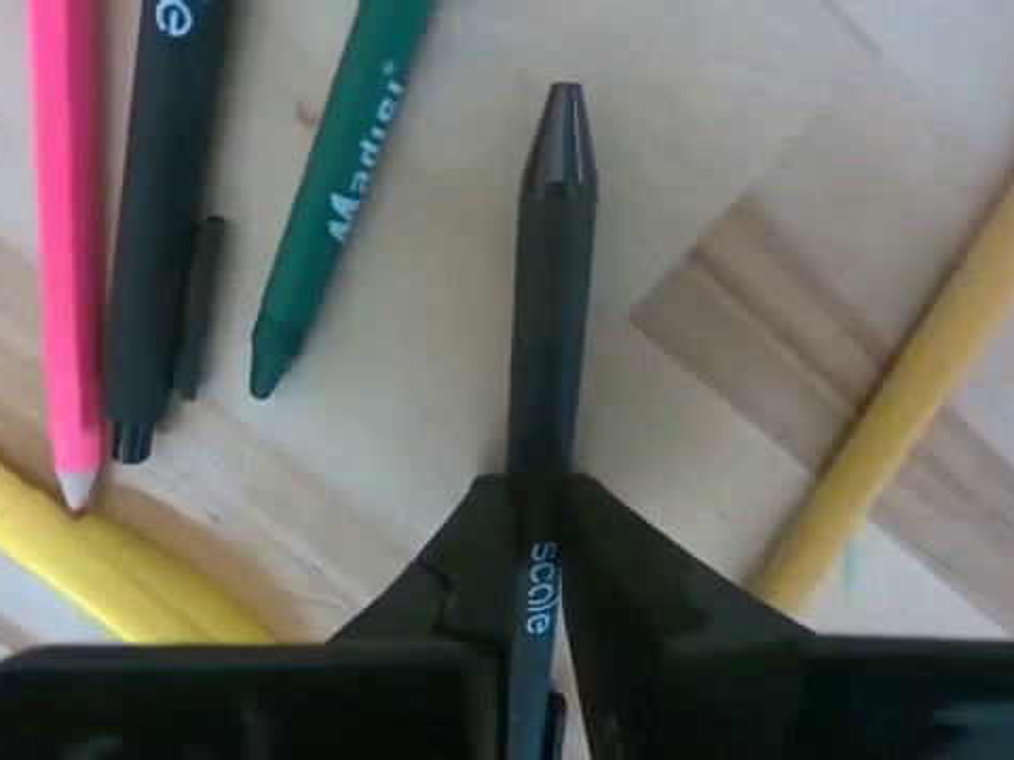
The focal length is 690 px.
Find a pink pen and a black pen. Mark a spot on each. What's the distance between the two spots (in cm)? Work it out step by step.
Pink pen: at (68, 281), depth ≈ 9.5 cm
Black pen: at (167, 252), depth ≈ 9.1 cm
Offset in the image plane ≈ 1.6 cm
Depth offset = 9.5 - 9.1 = 0.4 cm
Straight-line distance = √(offset in the image plane² + depth offset²) = √(1.6² + 0.4²) = 1.6 cm
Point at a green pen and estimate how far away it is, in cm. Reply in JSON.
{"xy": [372, 64], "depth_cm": 7.9}
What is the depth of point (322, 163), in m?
0.084
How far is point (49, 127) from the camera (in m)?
0.086
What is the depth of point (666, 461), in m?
0.101
